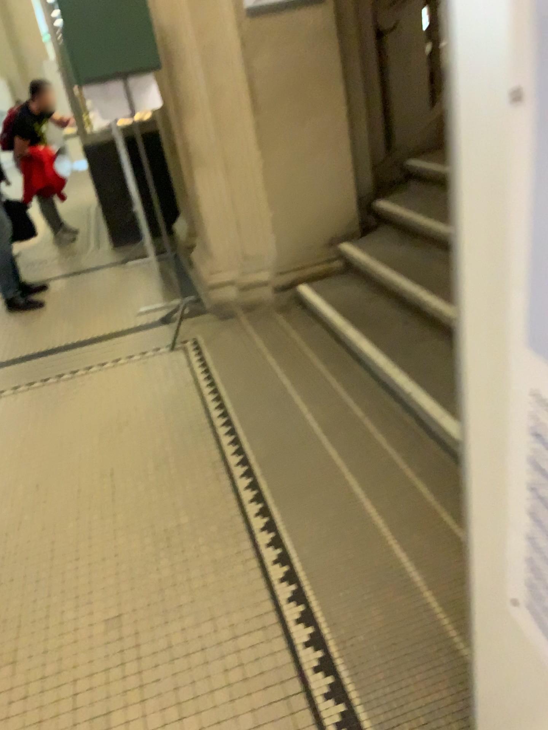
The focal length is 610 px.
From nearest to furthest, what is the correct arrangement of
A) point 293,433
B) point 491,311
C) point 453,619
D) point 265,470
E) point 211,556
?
point 491,311 → point 453,619 → point 211,556 → point 265,470 → point 293,433

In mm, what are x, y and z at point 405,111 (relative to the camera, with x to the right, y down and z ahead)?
(836, -1616, 3934)

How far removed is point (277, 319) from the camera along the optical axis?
3627 millimetres

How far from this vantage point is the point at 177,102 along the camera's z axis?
3.54 m

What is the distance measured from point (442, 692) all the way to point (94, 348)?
9.49 feet

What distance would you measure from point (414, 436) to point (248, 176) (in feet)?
6.37

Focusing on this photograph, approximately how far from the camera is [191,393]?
3000 millimetres

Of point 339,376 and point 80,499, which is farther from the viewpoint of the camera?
point 339,376

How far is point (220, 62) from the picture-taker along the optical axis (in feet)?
10.9

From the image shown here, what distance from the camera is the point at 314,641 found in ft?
5.37

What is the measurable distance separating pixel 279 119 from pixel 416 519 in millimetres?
2332

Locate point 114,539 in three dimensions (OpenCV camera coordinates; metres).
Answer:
(-0.56, 0.62, 2.14)

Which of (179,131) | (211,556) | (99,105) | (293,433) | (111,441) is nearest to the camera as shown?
(211,556)

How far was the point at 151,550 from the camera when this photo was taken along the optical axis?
2062mm

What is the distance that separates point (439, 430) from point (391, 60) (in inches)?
104

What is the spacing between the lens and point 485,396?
31.6 inches

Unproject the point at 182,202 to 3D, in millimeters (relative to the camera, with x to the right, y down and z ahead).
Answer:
(-581, -1009, 3852)

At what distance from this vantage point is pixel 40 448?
2791 millimetres

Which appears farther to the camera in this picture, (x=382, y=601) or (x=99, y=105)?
(x=99, y=105)

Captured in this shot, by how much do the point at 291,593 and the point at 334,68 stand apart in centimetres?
274

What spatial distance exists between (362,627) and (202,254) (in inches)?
107

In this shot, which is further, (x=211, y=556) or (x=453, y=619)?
(x=211, y=556)

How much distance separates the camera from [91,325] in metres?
4.12
